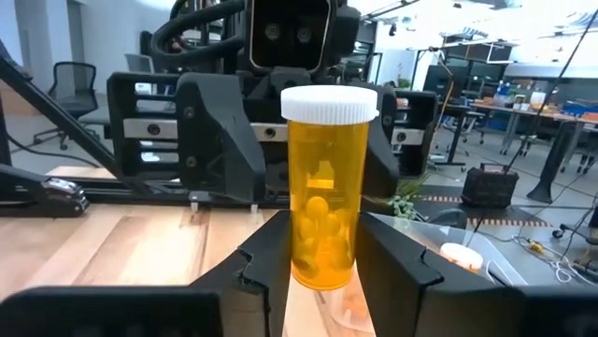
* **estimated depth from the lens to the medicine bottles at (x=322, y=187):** 0.1 m
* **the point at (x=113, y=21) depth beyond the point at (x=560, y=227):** 1.5 m
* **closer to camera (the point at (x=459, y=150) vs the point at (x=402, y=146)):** the point at (x=402, y=146)
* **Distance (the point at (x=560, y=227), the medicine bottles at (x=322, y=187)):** 3.7 m
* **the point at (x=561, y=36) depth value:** 4.9 m
